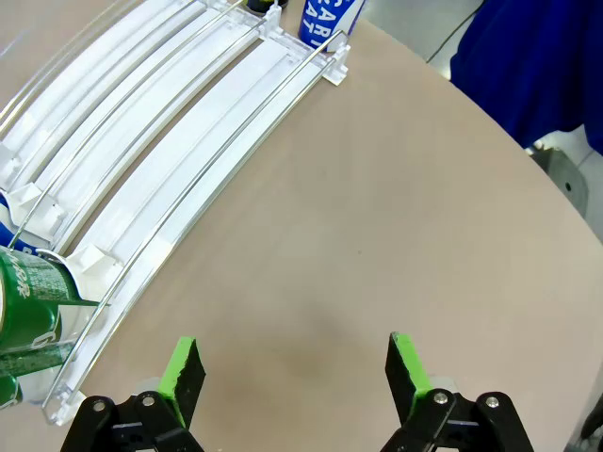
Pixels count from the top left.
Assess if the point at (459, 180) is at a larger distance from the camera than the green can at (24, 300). yes
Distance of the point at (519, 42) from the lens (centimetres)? 43 cm
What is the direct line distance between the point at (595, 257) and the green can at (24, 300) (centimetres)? 54 cm
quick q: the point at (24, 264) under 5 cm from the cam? no
